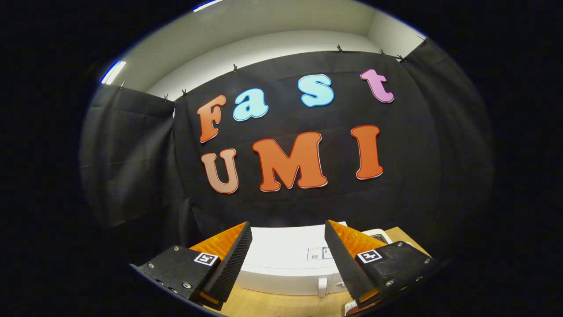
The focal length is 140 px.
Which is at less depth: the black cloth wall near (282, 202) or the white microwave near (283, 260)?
Between the black cloth wall near (282, 202) and the white microwave near (283, 260), the one closer to the camera is the white microwave.
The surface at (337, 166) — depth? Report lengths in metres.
The range from the camera to the surface at (337, 166) is 0.655 m.
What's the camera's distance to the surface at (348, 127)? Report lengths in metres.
The surface at (348, 127) sits 0.623 m from the camera.
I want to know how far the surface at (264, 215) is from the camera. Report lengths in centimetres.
From the viewpoint of this photo, the surface at (264, 215) is 77.1 cm away.
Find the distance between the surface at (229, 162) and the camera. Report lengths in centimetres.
The surface at (229, 162) has a depth from the camera of 78.5 cm.
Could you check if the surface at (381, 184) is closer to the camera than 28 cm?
No.
